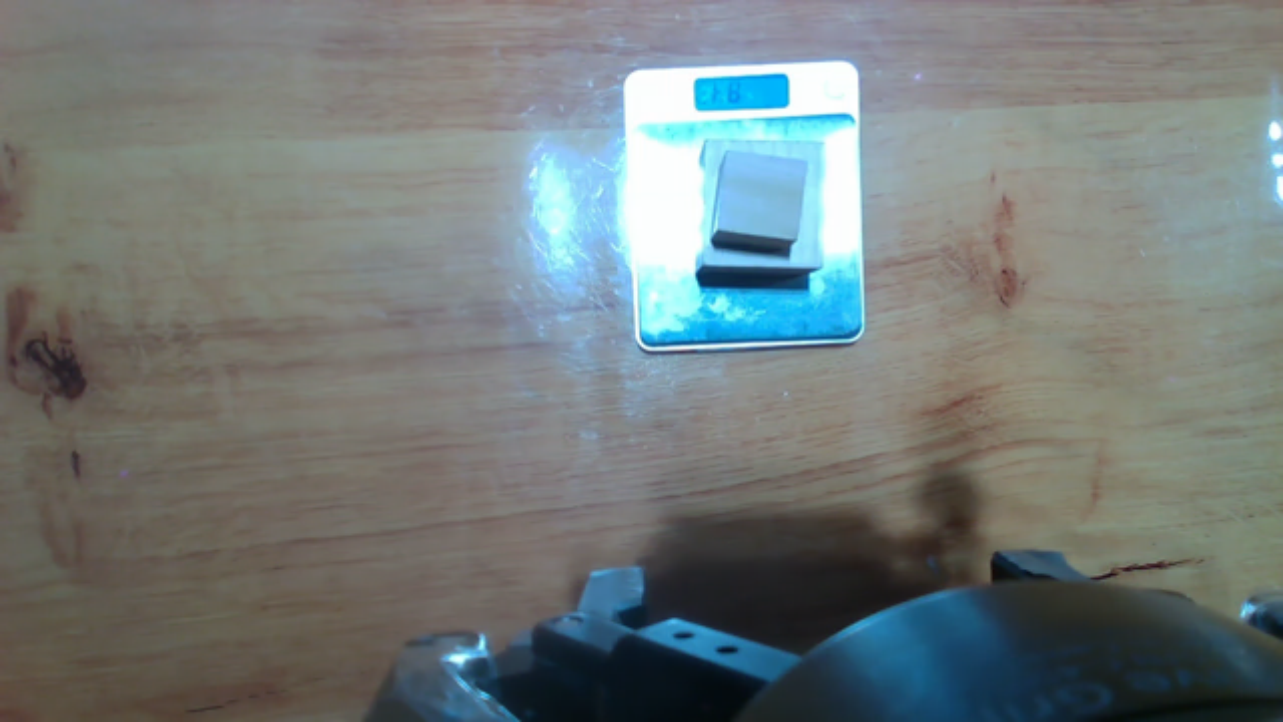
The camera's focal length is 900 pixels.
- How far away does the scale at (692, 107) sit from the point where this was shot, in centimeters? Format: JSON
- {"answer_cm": 41.2}
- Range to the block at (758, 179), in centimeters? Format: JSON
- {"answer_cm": 33.1}
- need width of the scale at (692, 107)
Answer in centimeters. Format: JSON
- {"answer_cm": 10.8}
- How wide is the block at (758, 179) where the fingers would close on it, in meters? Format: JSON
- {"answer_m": 0.031}
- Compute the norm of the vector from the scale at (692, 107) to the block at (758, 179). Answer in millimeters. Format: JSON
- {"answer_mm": 97}
